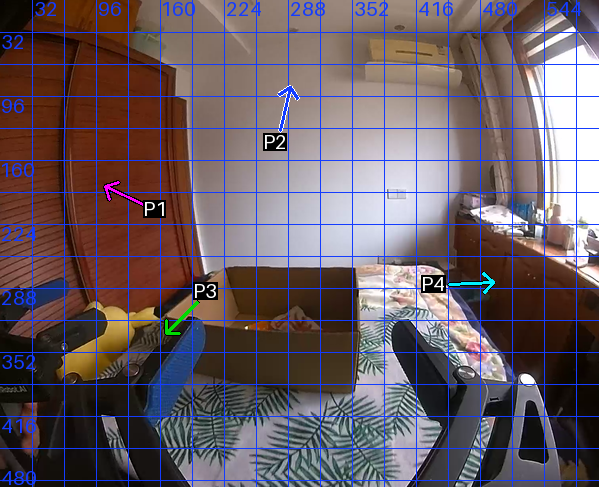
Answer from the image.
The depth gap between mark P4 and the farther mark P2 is 630mm.
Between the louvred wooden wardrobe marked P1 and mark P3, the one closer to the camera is mark P3.
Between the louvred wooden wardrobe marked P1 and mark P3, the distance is 760mm.
